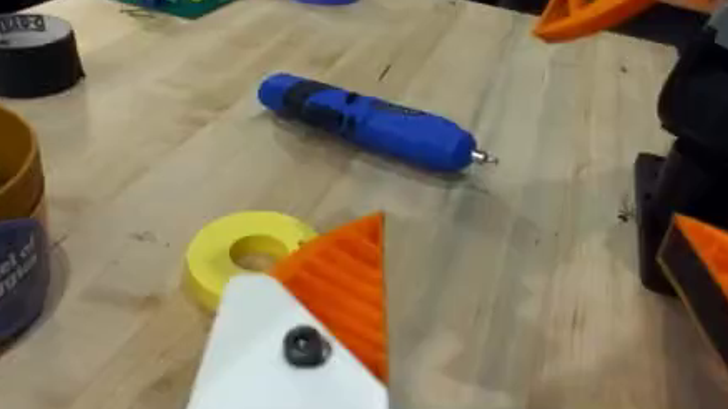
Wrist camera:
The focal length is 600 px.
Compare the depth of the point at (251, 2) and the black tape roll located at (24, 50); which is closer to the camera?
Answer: The black tape roll located at (24, 50) is closer.
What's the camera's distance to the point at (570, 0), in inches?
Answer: That's 8.0 inches.
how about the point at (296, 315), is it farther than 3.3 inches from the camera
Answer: yep
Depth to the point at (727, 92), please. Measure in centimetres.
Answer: The camera is 38.9 centimetres from the point at (727, 92).
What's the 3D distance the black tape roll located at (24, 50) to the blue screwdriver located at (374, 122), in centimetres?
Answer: Roughly 31.0 centimetres in a straight line.
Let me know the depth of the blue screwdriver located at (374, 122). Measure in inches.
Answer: 20.3 inches, roughly.
